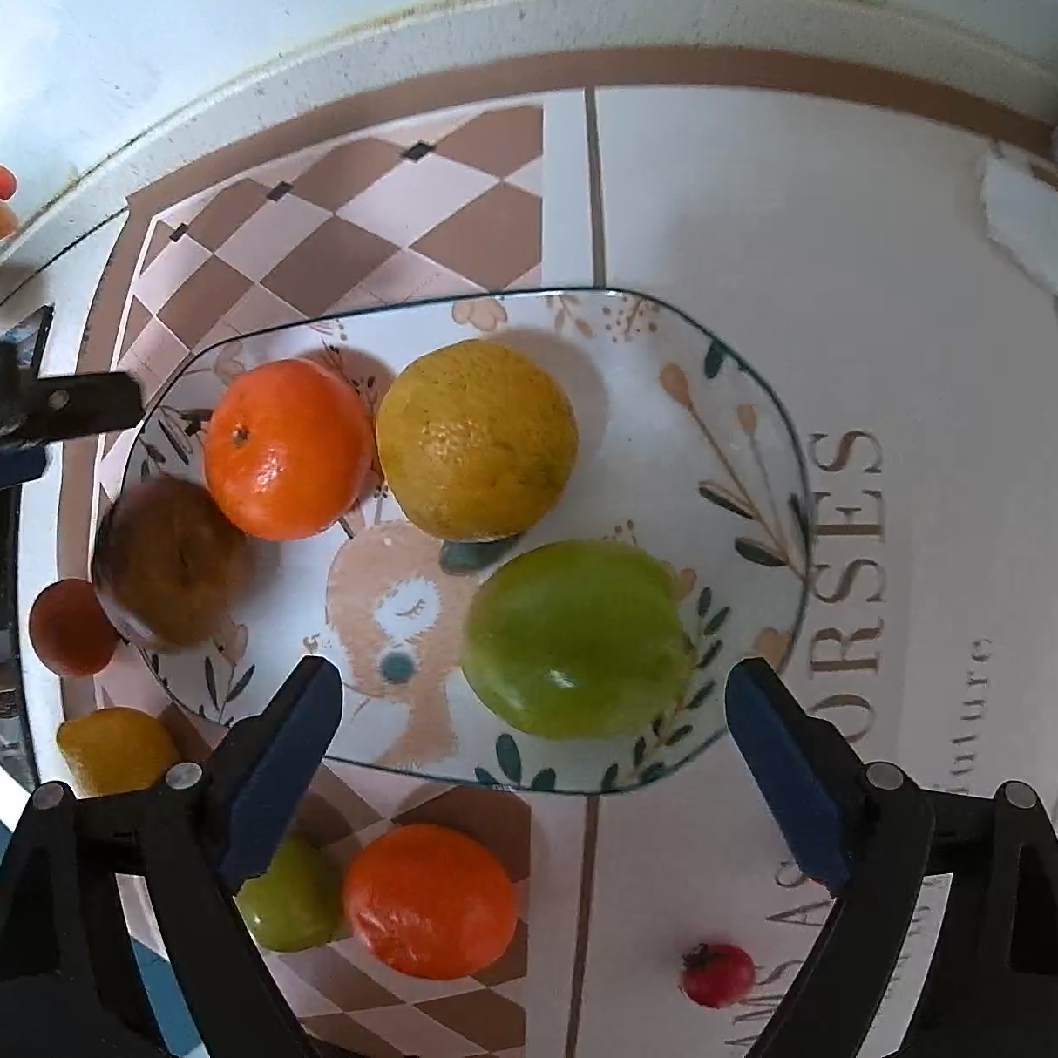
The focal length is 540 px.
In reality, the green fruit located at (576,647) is 6 cm wide.
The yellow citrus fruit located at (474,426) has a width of 5 cm.
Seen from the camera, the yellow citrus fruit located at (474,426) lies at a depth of 13 cm.
